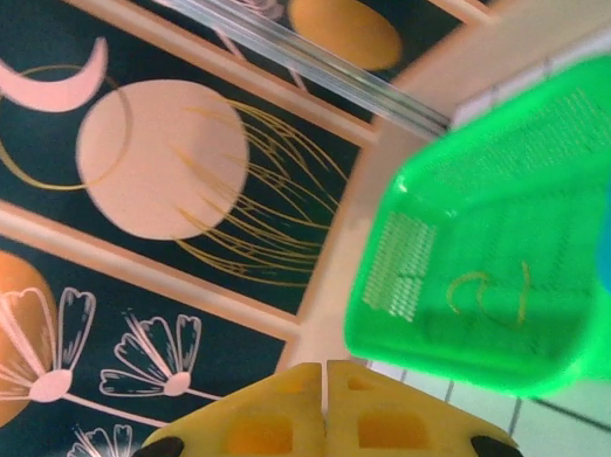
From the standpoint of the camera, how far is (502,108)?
0.438 m

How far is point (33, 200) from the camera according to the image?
0.660m

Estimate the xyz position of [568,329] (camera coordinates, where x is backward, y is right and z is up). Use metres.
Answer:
(-0.385, 0.222, -0.085)

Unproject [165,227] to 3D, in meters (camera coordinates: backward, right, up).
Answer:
(-0.708, -0.213, 0.002)

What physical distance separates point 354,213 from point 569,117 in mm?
424

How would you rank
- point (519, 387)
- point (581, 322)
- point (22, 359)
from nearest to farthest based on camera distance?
point (519, 387), point (581, 322), point (22, 359)

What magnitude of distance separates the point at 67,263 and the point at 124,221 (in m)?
0.098

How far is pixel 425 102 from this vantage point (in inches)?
31.05

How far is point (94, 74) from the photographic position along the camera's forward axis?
2.263 ft

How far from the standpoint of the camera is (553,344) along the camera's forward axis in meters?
0.394

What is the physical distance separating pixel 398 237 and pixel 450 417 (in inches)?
22.18

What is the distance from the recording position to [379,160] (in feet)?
2.643

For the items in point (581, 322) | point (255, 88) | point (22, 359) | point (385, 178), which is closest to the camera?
point (581, 322)

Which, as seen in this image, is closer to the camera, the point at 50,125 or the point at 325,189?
the point at 50,125

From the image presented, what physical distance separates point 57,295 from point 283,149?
0.402 meters

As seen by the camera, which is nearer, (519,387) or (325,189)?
(519,387)

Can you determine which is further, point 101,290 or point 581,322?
point 101,290

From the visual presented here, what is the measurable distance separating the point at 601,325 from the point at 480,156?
291 mm

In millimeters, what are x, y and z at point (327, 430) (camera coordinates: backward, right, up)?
(-66, 3, -29)

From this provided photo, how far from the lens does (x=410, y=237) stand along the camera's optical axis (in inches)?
24.59

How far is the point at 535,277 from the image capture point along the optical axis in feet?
1.452

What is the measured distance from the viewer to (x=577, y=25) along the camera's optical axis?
1.638ft

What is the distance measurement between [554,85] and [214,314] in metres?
0.550
